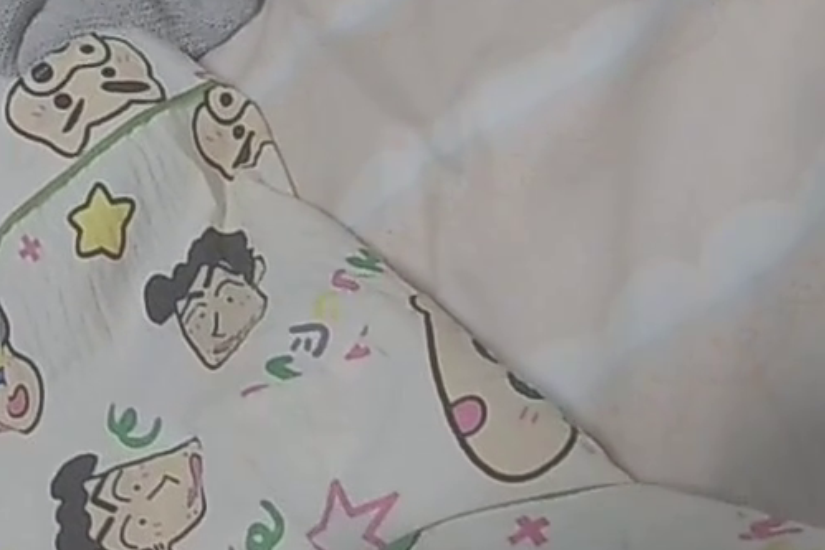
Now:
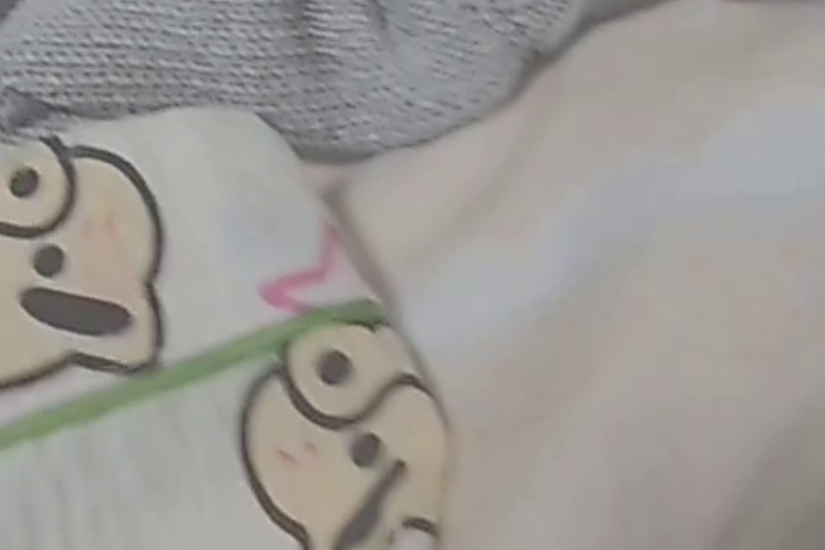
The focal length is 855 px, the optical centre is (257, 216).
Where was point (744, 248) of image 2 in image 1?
[343, 37]
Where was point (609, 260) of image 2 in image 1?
[298, 58]
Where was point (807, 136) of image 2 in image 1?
out of view
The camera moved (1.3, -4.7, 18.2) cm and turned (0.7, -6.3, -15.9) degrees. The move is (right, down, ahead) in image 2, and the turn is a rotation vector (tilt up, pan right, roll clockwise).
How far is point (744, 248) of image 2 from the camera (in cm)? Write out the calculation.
In image 1: (343, 37)
Lens distortion: too large to triangulate
Depth ≈ 10.1 cm
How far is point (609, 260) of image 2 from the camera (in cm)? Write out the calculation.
In image 1: (298, 58)
Lens distortion: too large to triangulate
Depth ≈ 11.1 cm
